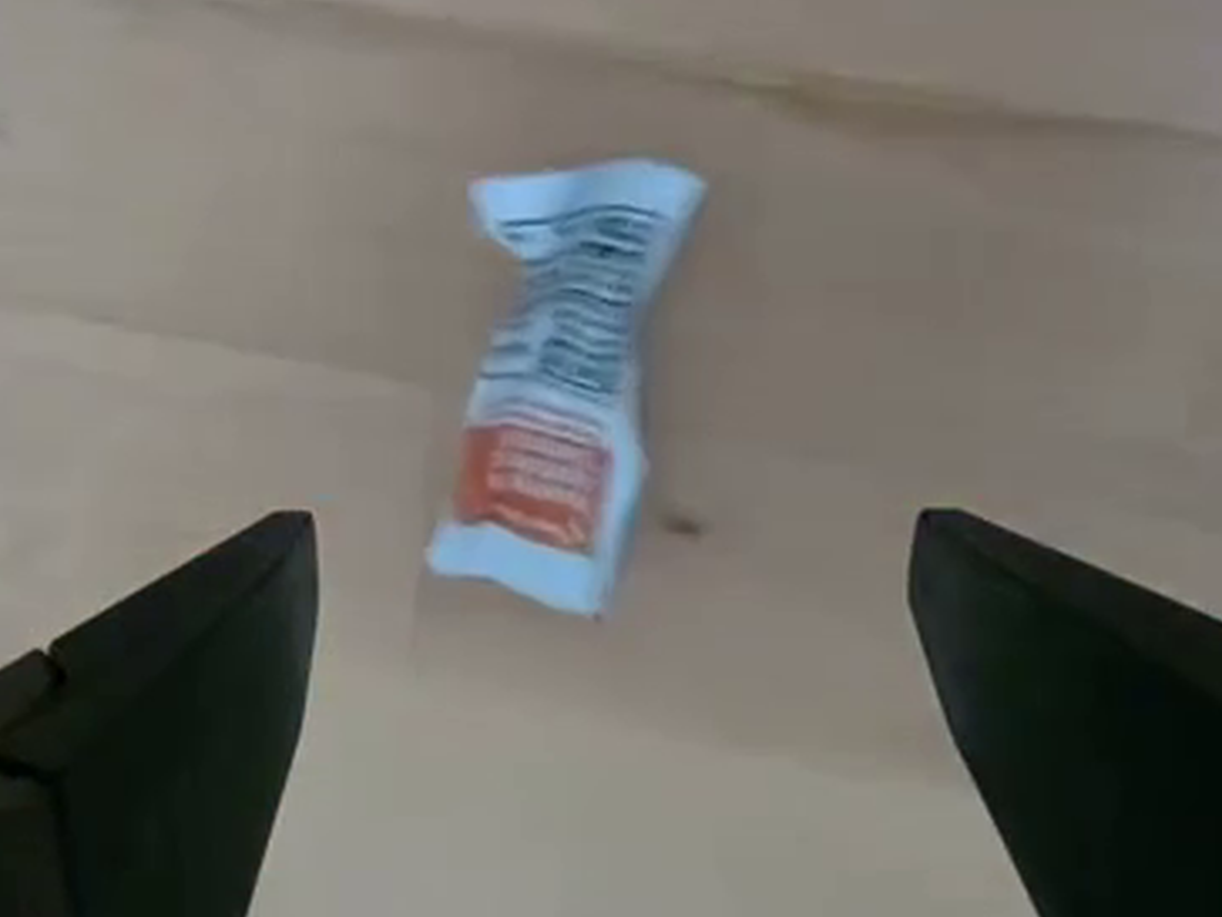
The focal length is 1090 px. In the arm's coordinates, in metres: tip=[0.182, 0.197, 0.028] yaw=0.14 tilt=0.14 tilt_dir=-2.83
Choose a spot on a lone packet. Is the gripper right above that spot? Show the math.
Lone packet: pixel (562, 387)
Where the gripper would land: (627, 389)
Gap right in the picture ~ -0.009 m
Gap up in the picture ~ -0.001 m
Picture right, in the arm's axes = (cos(yaw), sin(yaw)) = (cos(0.14), sin(0.14)) = (0.990, 0.140)
Picture up, in the arm's axes = (-sin(yaw), cos(yaw)) = (-0.140, 0.990)
Move = gap right * picture right + gap up * picture up = -0.009 * (0.990, 0.140) + (-0.001) * (-0.140, 0.990) = (-0.009, -0.002) m
Goal = tip + move = (0.182, 0.197) + (-0.009, -0.002) = (0.173, 0.195) m
Distance to move = sqrt((-0.009)**2 + (-0.002)**2) = 0.009 m
Lined up (within 0.02 m)? 0.009 < 0.02, so yes
